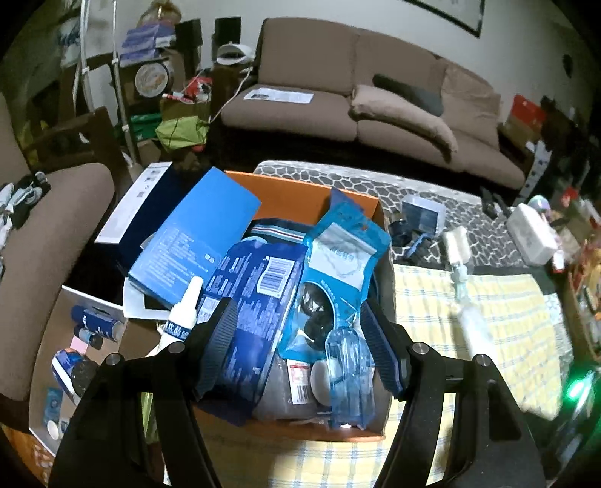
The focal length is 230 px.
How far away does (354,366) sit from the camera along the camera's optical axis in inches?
6.63

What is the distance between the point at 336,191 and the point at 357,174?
0.275 m

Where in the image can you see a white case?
(530, 233)

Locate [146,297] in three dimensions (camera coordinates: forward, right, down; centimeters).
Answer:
(17.7, -14.1, 4.9)

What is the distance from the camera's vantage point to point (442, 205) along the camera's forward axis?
0.365m

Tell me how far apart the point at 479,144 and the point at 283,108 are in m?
1.263

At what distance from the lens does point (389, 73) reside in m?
1.112

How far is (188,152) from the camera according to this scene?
1.066 metres

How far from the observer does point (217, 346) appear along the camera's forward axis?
8.3 centimetres

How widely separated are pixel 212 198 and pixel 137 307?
0.460 ft

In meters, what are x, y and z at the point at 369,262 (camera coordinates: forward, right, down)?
(0.262, 0.080, 0.022)

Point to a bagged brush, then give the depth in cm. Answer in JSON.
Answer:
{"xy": [460, 259], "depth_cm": 34.6}

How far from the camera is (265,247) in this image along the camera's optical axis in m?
0.209

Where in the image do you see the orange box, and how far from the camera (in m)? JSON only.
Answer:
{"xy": [285, 187], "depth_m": 0.322}

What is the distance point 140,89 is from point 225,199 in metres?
1.419

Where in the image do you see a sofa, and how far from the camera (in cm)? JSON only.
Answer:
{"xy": [357, 101], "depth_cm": 85.6}

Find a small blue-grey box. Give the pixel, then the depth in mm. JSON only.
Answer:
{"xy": [423, 214], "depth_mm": 385}

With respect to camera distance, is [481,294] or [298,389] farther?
[481,294]

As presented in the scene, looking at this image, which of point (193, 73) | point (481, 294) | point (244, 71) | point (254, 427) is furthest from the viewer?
point (193, 73)

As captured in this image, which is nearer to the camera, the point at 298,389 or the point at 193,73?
the point at 298,389

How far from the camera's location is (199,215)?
22.2 cm

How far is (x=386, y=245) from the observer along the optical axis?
0.258 m
